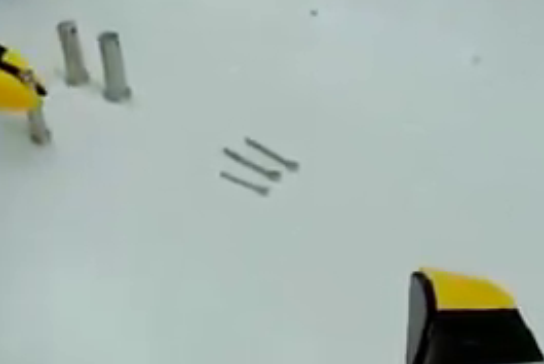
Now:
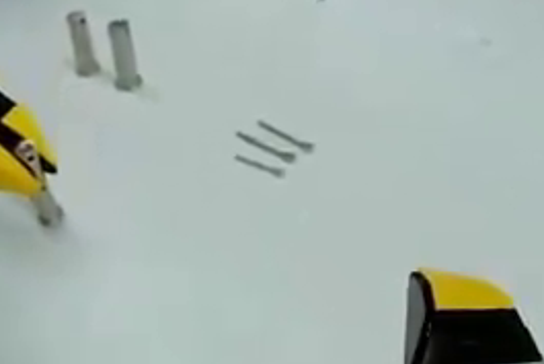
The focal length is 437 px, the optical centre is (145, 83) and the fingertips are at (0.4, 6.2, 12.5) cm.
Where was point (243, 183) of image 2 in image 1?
[229, 200]
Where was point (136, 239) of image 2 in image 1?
[123, 249]
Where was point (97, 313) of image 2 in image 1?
[85, 319]
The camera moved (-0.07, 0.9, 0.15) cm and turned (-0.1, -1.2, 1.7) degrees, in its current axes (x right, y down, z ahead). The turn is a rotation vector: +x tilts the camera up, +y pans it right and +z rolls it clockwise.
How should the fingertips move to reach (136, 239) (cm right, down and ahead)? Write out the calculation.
In image 1: (123, 249)
Lens distortion: too large to triangulate
Estimated depth: about 26.7 cm
Right of the camera: about -0.6 cm
Down from the camera: about 10.0 cm
From the fingertips = (right, down, depth) - fingertips = (-0.6, 10.0, 26.7) - (0.4, 6.2, 12.5) = (-1.0, 3.8, 14.2) cm
Between the fingers? no
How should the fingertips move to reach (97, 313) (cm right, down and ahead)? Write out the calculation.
In image 1: (85, 319)
Lens distortion: too large to triangulate
Estimated depth: about 22.4 cm
Right of the camera: about -2.8 cm
Down from the camera: about 13.1 cm
From the fingertips = (right, down, depth) - fingertips = (-2.8, 13.1, 22.4) - (0.4, 6.2, 12.5) = (-3.2, 6.9, 9.9) cm
Between the fingers? no
